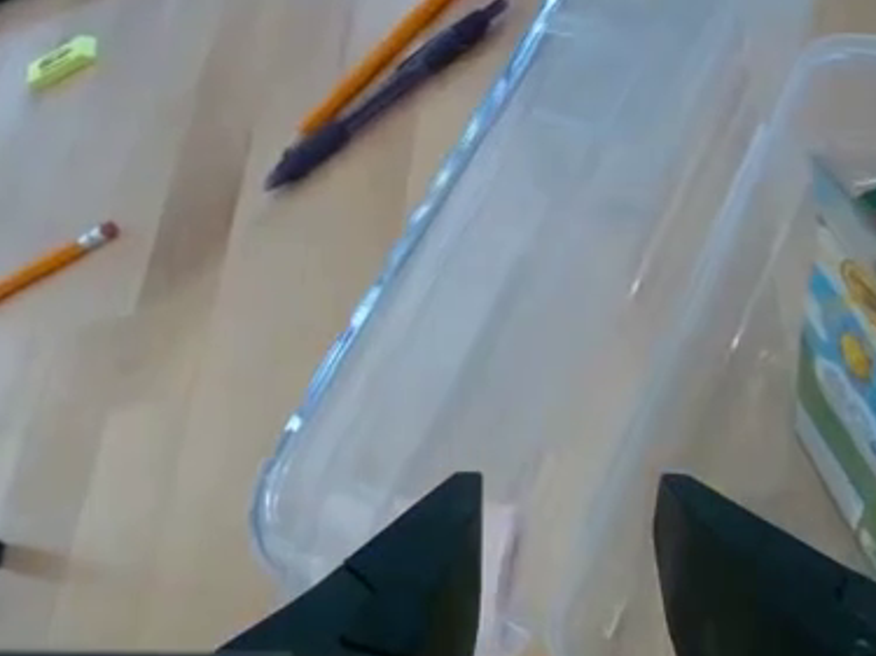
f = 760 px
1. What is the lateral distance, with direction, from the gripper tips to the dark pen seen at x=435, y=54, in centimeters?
4.2 cm to the left, approximately.
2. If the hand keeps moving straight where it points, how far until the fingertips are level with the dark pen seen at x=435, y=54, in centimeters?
Looks like 28.7 cm.
